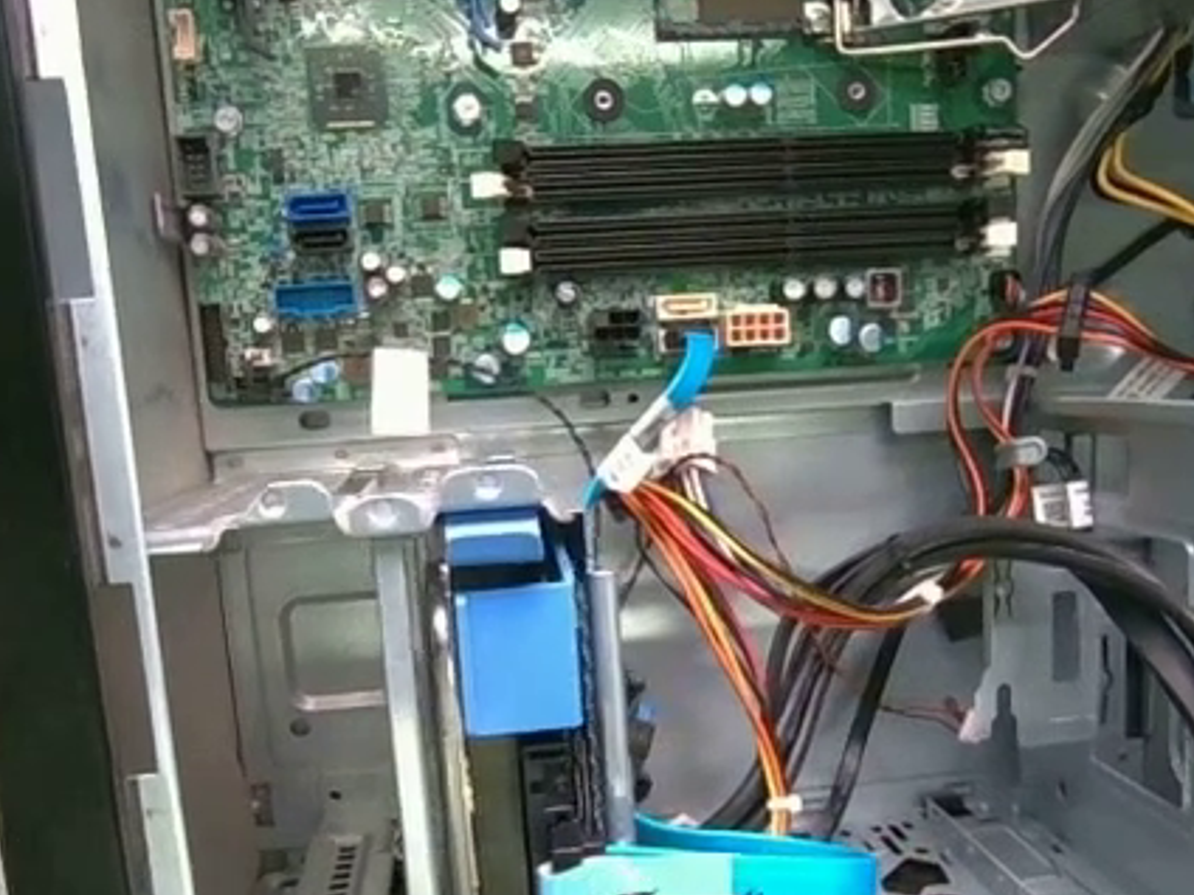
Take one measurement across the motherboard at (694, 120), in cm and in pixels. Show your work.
Actual size ≈ 24.6 cm
Endpoints: (176, 134), (1015, 112)
Apparent size = √((1015 − 176)² + (134 − 112)²) = 839 px
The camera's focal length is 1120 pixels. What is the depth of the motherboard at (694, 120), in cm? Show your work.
Depth = focal length × actual size ÷ apparent size = 1120 × 24.6 ÷ 839 = 32.8 cm
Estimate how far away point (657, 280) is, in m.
0.33
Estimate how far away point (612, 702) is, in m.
0.21
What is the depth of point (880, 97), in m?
0.33
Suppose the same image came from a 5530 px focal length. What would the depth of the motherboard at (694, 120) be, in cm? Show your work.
Depth = focal length × actual size ÷ apparent size = 5530 × 24.6 ÷ 839 = 162.1 cm
